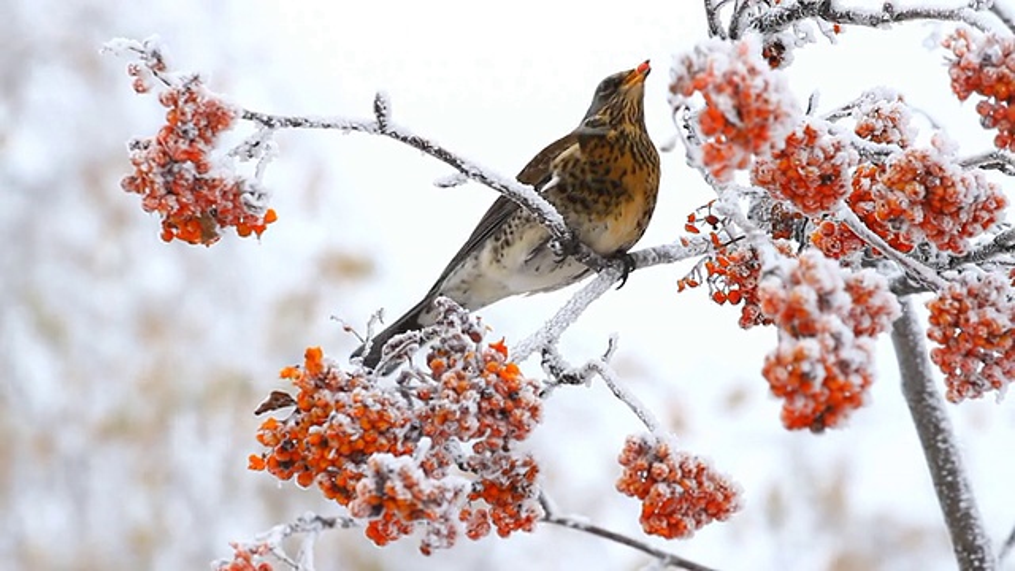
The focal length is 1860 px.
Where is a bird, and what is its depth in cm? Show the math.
Position in the image: (578, 191)
Endpoints: (371, 368), (651, 70)
Size in the image = sqrt((651 - 371)^2 + (368 - 70)^2) = 409 px
Physical size: about 23.0 cm
Depth = focal length * physical size / size in the image = 1860 * 23.0 / 409 = 104.6 cm
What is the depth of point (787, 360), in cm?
59.5
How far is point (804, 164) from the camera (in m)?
0.647
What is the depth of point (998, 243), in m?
0.672
